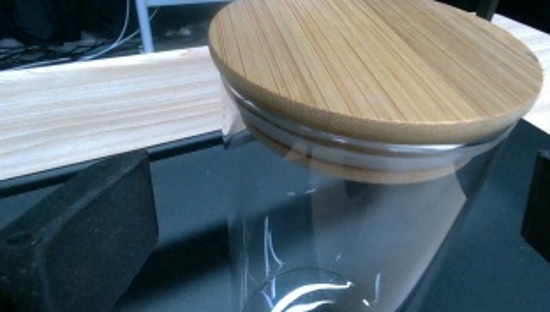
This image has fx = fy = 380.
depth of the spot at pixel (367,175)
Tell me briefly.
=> Close to 6.6 cm.
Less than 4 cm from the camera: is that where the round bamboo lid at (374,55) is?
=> No
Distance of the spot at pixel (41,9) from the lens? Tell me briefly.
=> It's 165.3 cm away.
